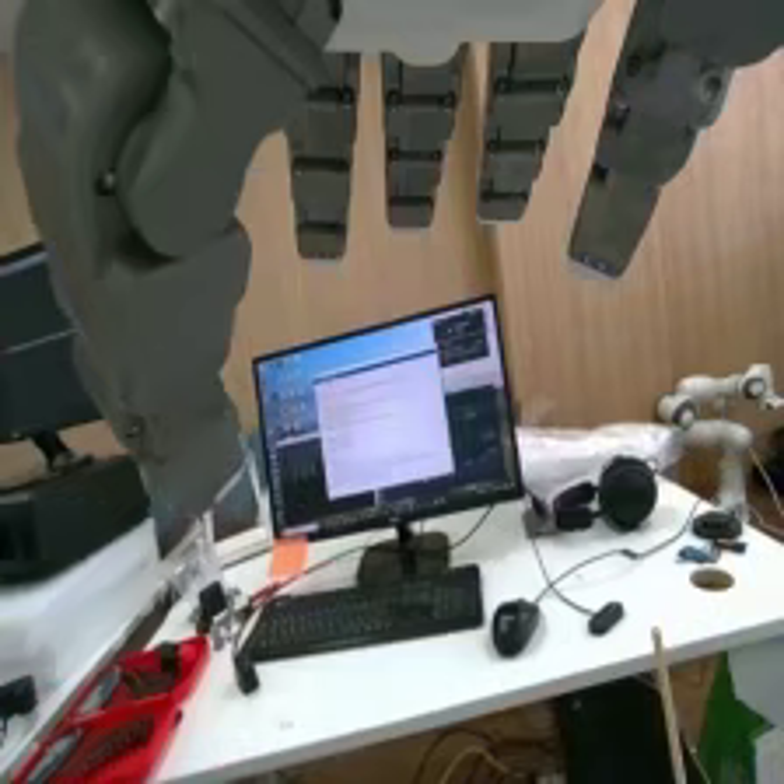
[request] If the goal is to get the mouse nearer the photo's vertical midline, should I tap its right or left side?
a) left
b) right
[reply] b
[request] Which of the monitor or the mouse sits with a smaller gap to the image's lower border?
a) the monitor
b) the mouse
[reply] b
[request] Scanning upward from the bottom edge of the image, which of the monitor or the mouse do you hit first?
a) the mouse
b) the monitor
[reply] a
